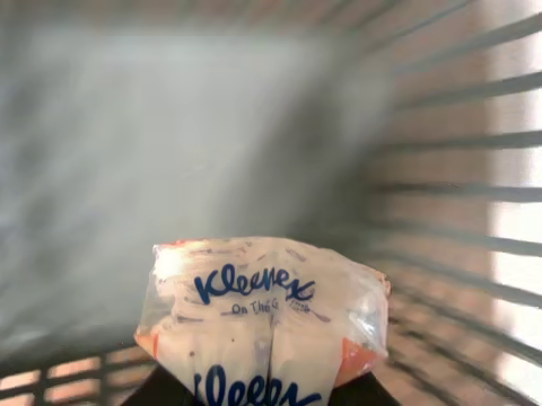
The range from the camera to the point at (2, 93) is 23.8 cm.
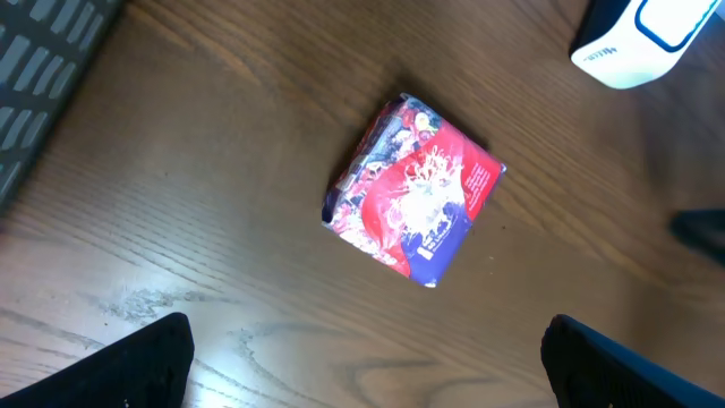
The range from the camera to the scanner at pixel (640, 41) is 35.9 cm.
